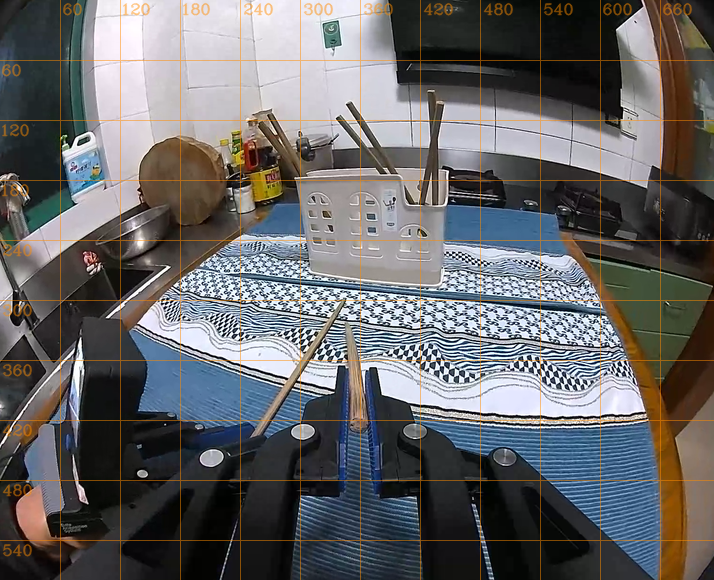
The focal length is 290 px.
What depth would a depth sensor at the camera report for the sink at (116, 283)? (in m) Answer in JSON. {"value_m": 0.649}
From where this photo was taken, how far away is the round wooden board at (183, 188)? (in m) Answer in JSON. {"value_m": 0.758}
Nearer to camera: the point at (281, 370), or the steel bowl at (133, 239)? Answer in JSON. {"value": "point at (281, 370)"}
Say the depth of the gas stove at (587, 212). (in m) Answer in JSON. {"value_m": 0.674}
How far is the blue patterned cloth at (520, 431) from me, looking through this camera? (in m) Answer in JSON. {"value_m": 0.194}
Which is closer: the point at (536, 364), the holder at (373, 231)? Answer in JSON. {"value": "point at (536, 364)"}
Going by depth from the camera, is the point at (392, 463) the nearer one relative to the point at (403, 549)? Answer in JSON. {"value": true}
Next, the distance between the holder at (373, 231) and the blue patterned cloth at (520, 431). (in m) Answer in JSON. {"value_m": 0.272}
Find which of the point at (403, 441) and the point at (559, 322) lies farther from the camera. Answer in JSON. {"value": "point at (559, 322)"}
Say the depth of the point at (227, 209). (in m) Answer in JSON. {"value_m": 0.906}
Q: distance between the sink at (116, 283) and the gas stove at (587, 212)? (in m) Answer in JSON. {"value_m": 1.434}
